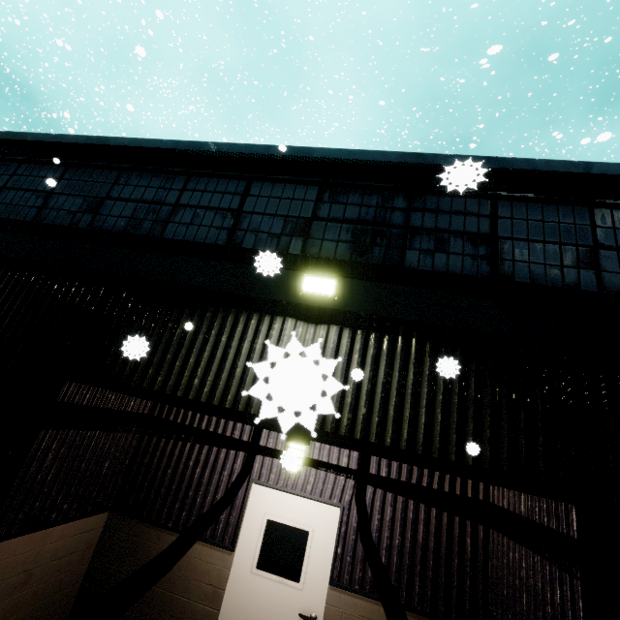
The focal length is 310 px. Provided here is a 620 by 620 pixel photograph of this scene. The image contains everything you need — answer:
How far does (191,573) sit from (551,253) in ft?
23.2

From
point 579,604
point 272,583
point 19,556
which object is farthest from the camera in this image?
point 272,583

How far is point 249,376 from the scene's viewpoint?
3.88m

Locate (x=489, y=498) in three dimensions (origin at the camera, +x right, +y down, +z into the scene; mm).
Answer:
(2735, 2868, 4719)

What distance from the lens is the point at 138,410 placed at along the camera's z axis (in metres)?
5.61

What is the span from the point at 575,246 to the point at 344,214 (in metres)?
3.17

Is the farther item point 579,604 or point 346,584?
point 346,584

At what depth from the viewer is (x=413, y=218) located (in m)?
4.66

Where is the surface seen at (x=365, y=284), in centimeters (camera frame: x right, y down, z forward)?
(75, -35, 417)

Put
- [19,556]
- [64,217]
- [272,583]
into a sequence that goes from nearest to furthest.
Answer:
1. [19,556]
2. [272,583]
3. [64,217]

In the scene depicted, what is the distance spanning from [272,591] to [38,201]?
25.8ft

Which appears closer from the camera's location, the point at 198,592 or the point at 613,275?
the point at 613,275

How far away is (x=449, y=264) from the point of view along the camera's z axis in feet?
14.1

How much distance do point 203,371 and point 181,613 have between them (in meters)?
3.85

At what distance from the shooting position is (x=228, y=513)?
5.07 metres

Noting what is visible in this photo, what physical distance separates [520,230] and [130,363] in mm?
5677

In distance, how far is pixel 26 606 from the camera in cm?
412

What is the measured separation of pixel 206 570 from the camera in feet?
15.8

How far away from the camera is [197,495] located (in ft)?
17.2

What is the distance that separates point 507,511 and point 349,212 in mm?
4745

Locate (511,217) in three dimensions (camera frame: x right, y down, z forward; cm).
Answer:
(289, -133, 446)

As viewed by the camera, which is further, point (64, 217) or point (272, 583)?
point (64, 217)

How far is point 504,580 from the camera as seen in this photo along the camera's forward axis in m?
3.98
